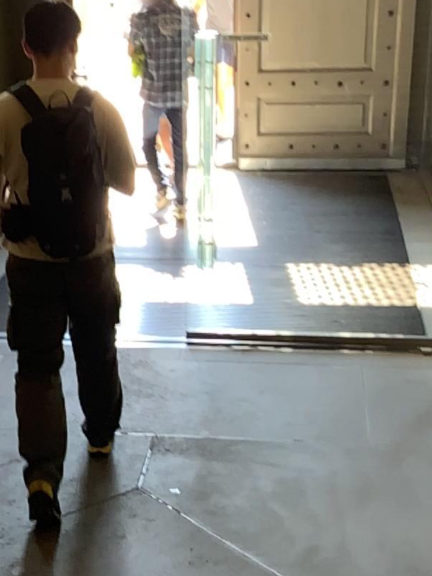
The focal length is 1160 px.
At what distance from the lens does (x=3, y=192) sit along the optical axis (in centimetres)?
399

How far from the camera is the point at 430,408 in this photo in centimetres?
499

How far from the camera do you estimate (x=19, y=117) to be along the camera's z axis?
3.87 meters

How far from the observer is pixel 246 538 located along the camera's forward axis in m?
4.01
